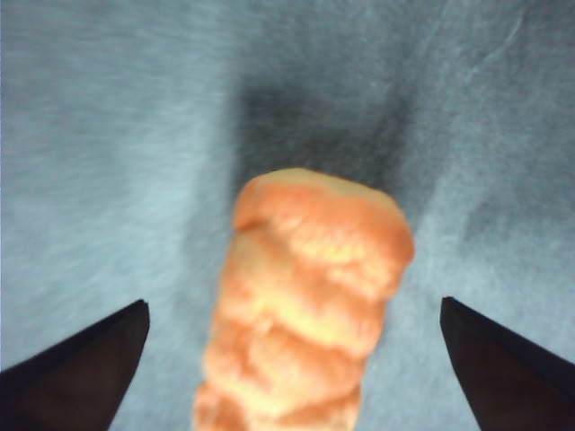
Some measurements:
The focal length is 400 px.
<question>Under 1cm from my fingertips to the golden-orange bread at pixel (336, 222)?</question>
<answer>No.</answer>
